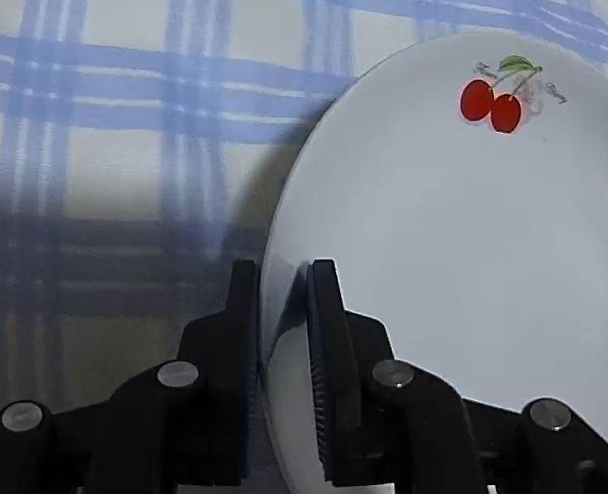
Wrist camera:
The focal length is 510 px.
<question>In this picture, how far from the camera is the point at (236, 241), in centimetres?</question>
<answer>The camera is 15.2 centimetres from the point at (236, 241).</answer>
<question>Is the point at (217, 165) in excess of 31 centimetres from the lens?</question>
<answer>no</answer>
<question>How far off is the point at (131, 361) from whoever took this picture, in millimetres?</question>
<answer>134 millimetres.</answer>
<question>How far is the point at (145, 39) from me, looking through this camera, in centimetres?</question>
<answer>That's 14.8 centimetres.</answer>
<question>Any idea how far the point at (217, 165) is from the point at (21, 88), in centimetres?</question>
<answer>roughly 6.6 centimetres</answer>
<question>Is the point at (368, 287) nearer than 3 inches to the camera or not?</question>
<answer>no</answer>
